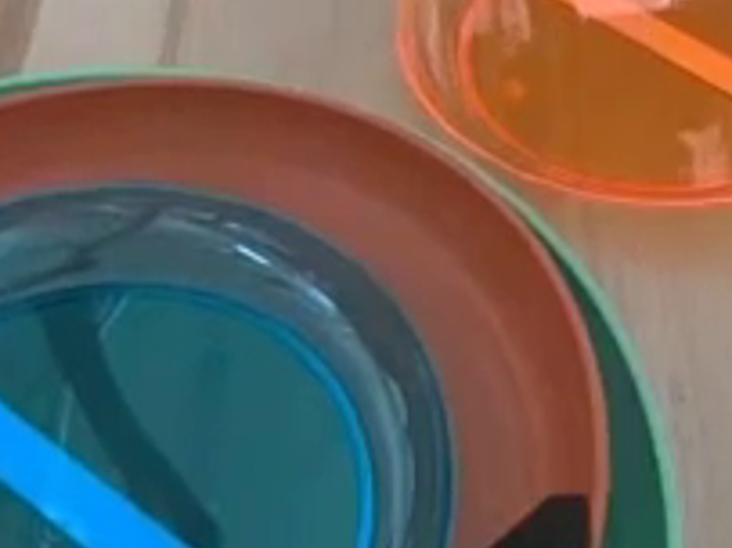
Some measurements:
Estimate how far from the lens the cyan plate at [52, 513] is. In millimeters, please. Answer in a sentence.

The range from the camera to the cyan plate at [52, 513] is 246mm.

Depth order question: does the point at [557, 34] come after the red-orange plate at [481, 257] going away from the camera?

yep

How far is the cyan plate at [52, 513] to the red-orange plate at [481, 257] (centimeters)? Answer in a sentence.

The distance from the cyan plate at [52, 513] to the red-orange plate at [481, 257] is 10.0cm.

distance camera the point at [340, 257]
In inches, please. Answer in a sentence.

The point at [340, 257] is at a depth of 10.3in.

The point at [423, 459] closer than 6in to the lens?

nope

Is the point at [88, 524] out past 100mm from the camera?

yep

